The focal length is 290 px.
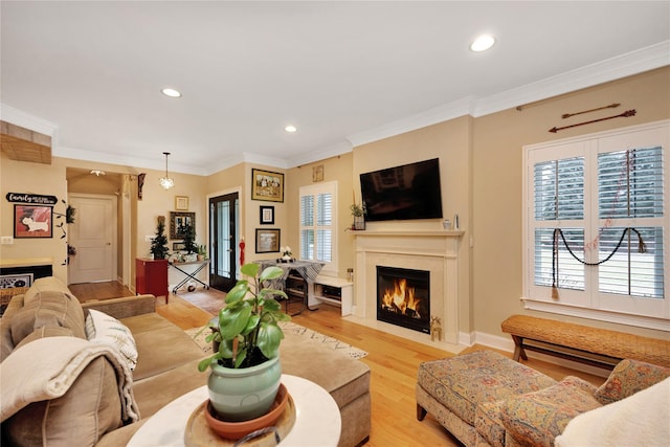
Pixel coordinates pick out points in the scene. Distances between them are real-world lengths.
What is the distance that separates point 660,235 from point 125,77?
4.66m

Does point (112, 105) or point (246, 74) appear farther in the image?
point (112, 105)

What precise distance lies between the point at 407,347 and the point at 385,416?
124cm

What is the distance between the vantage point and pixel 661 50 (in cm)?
221

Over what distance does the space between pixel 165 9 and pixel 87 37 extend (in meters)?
0.74

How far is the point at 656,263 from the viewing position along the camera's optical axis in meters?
2.28

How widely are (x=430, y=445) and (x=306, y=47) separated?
2851 millimetres

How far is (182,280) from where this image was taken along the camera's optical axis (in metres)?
6.12

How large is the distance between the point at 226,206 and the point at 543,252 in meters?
5.20

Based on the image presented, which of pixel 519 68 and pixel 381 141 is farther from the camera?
pixel 381 141

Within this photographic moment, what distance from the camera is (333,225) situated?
4.83 m

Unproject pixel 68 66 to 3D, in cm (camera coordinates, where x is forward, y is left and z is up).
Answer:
(242, 222, 131)

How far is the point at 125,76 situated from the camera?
8.50 feet

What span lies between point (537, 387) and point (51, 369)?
2170mm

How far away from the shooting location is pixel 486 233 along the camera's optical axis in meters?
3.17

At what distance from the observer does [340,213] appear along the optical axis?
4734 millimetres

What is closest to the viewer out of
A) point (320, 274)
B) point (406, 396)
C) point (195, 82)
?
point (406, 396)

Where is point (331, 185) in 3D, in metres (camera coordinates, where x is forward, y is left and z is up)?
(4.88, 0.06, 0.63)

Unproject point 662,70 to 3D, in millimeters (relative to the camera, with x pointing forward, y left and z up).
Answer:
(2281, -2575, 1203)

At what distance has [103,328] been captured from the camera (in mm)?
1705

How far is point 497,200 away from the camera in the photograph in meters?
3.09

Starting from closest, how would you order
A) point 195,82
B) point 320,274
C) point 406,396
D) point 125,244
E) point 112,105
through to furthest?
point 406,396 < point 195,82 < point 112,105 < point 320,274 < point 125,244

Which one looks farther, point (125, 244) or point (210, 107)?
point (125, 244)
